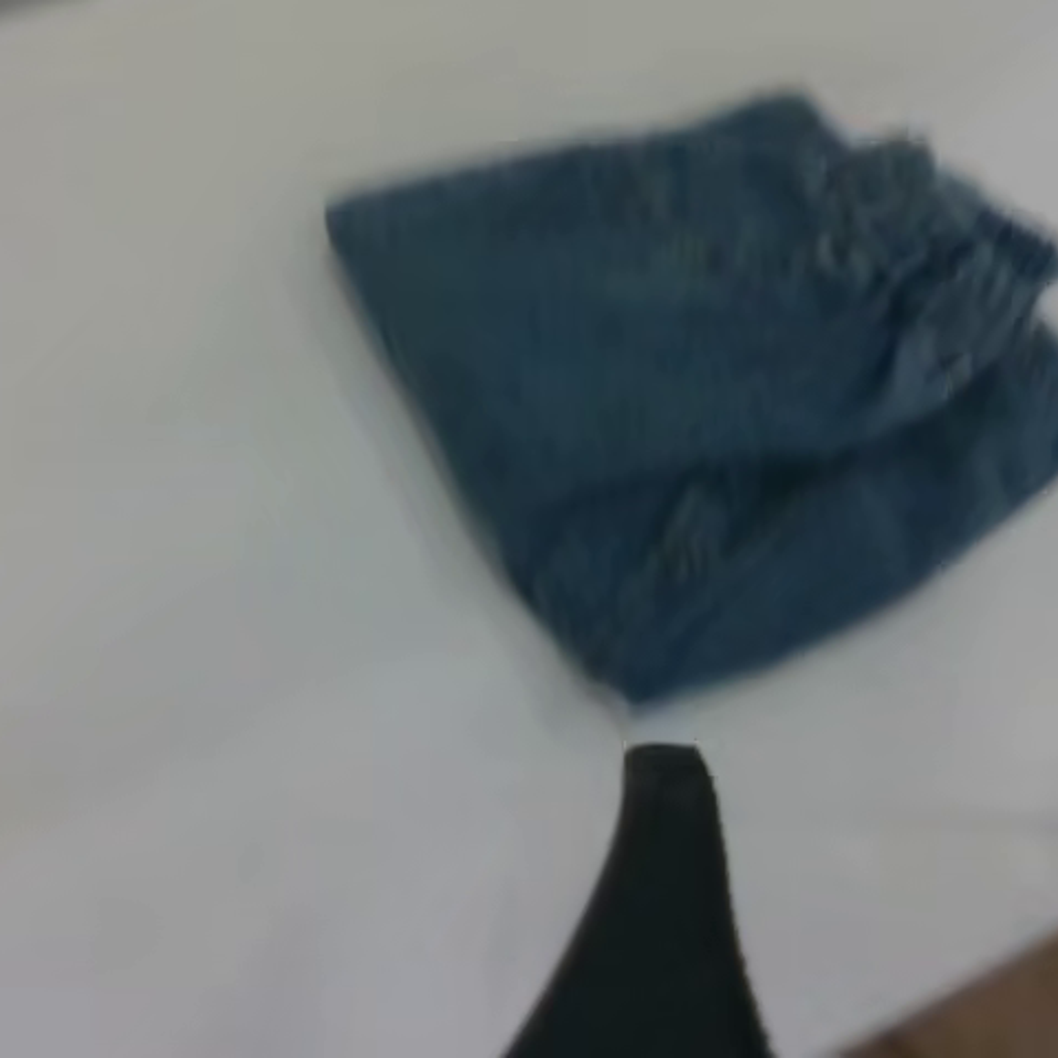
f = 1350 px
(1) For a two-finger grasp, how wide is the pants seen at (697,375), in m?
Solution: Approximately 0.246 m.
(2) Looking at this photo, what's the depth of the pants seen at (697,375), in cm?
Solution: Approximately 52.8 cm.
